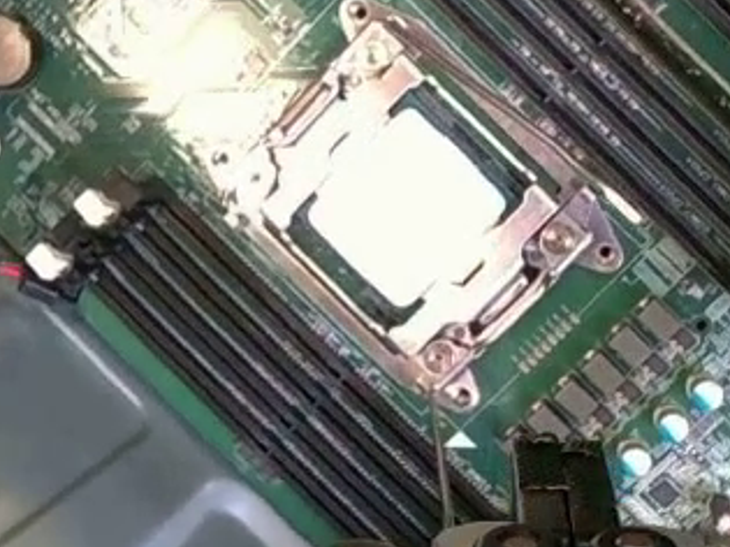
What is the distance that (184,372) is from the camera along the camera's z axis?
27.0 cm

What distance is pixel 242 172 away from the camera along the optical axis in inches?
10.09

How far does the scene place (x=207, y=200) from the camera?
0.264 meters

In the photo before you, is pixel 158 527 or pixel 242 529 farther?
pixel 242 529

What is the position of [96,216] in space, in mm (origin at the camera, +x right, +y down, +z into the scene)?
(-71, -16, 252)

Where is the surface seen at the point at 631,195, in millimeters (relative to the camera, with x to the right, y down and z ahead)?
(71, -21, 237)

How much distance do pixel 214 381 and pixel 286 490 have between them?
0.124ft

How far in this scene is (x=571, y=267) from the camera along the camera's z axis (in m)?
0.245

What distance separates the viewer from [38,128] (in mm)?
272

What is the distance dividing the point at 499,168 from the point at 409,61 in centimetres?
3.7

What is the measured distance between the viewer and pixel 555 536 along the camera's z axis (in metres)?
0.113

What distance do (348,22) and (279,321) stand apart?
85 mm

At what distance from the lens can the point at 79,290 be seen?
0.887ft

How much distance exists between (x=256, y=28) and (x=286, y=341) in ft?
0.288

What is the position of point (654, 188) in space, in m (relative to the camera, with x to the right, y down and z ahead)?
(0.076, -0.022, 0.233)

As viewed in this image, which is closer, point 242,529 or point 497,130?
point 497,130

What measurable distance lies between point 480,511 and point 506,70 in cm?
12.1

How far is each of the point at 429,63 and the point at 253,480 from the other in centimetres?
13.0

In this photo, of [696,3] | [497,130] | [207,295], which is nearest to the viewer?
[696,3]

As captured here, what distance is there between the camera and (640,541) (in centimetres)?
11.1

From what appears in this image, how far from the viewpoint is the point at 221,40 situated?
256 millimetres

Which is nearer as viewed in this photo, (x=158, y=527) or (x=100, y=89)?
(x=158, y=527)

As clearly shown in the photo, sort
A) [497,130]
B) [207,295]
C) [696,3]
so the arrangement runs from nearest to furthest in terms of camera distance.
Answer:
[696,3] < [497,130] < [207,295]
